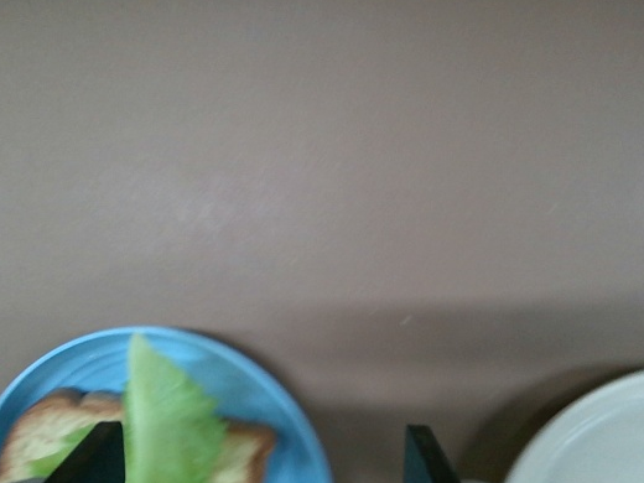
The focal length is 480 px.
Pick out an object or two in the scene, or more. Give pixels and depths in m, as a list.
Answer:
- lettuce (167,469): 0.221 m

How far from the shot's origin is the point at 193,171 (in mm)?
273

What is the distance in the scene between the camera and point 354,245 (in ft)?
0.875

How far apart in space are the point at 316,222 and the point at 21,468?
20.9 cm

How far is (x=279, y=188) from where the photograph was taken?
270 mm

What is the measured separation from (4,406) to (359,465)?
199mm

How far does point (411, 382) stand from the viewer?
0.261 metres

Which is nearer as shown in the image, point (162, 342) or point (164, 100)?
point (162, 342)

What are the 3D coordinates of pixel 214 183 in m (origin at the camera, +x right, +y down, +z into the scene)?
(-0.061, -0.033, 0.272)

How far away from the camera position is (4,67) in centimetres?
28.1

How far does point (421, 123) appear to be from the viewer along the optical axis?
10.57 inches

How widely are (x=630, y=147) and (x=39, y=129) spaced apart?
13.12 inches

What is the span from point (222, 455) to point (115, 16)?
0.256m

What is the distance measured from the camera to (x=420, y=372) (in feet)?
0.857

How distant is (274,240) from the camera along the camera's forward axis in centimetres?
26.9

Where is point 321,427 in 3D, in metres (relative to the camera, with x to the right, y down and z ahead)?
(0.000, 0.104, 0.263)

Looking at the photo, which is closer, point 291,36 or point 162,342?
point 162,342
